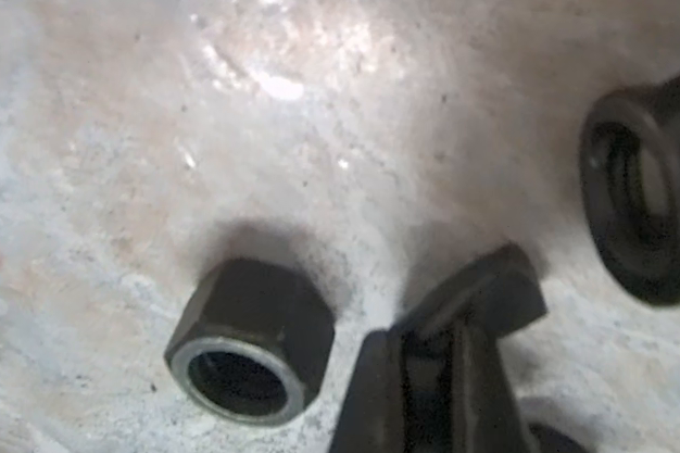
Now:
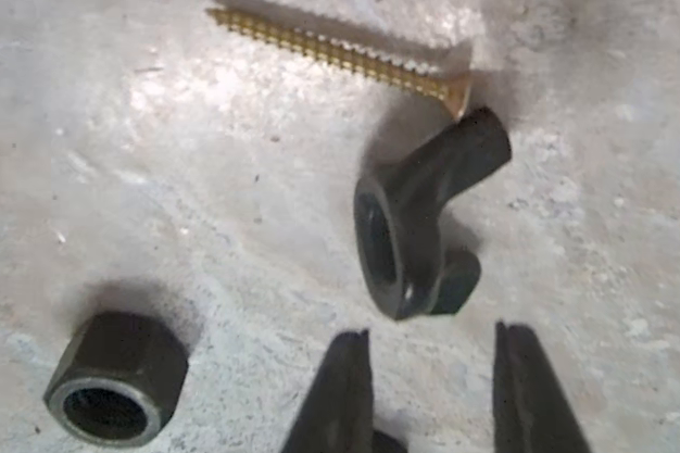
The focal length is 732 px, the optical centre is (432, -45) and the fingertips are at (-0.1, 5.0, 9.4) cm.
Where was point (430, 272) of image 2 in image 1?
out of view
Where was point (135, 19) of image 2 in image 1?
out of view
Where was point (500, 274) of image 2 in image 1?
out of view
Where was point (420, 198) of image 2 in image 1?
out of view
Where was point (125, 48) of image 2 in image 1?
out of view
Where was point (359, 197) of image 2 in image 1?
[590, 131]
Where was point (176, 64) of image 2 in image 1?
out of view
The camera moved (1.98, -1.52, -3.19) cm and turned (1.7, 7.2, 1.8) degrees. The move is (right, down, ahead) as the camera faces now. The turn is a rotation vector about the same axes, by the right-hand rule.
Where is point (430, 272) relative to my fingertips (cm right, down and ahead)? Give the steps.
Match in image 1: out of view, so can't triangulate
Depth ~ 10.5 cm
Right of the camera ~ 0.0 cm
Down from the camera ~ 4.2 cm
Offset = (right, down, depth) - fingertips = (0.0, 4.2, 10.5) - (-0.1, 5.0, 9.4) = (0.1, -0.8, 1.1) cm
Between the fingers? maybe
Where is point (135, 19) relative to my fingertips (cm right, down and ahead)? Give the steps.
Match in image 1: out of view, so can't triangulate
Depth ~ 10.7 cm
Right of the camera = (x - centre x) * depth / focal length = (135 - 432) * 10.7 / 732 = -4.3 cm
Down from the camera = (y - centre y) * depth / focal length = (19 - (-45)) * 10.7 / 732 = 0.9 cm
Offset = (right, down, depth) - fingertips = (-4.3, 0.9, 10.7) - (-0.1, 5.0, 9.4) = (-4.2, -4.1, 1.3) cm
Between the fingers? no
